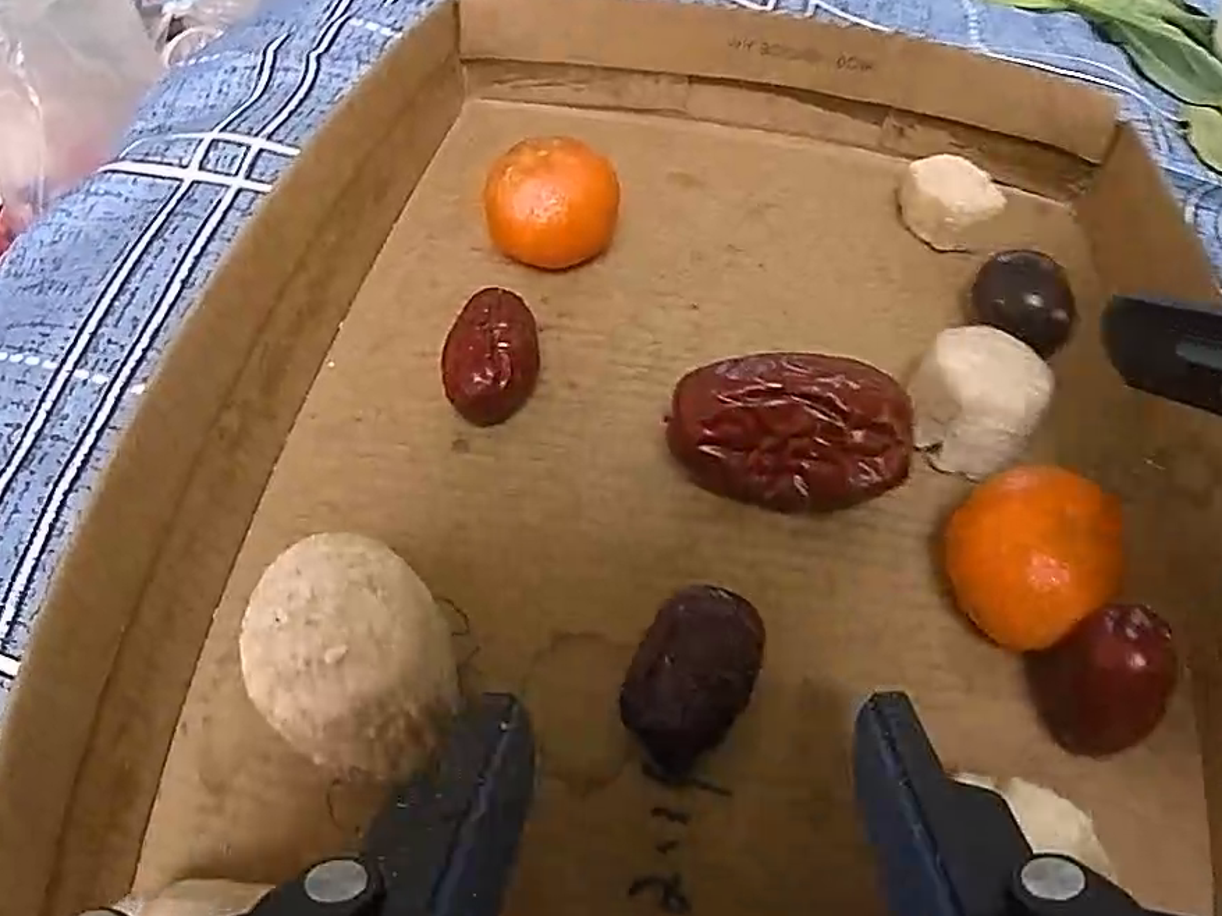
Set the gripper width for the wrinkled dark date at (795,435): how wide is it?
Answer:
That'd be about 2.8 cm.
Need depth of the cardboard tray from the camera.
Answer:
That's 23.5 cm.
From this vantage point, how far off is the wrinkled dark date at (795,435)?
Answer:
Maybe 14.8 cm.
What's the real length of the wrinkled dark date at (795,435), longest dimension?
Answer:
About 4.3 cm, I think.
What distance is there between the wrinkled dark date at (795,435) and the cardboard tray at (756,139)?
Answer:
I'd say 12.6 cm.
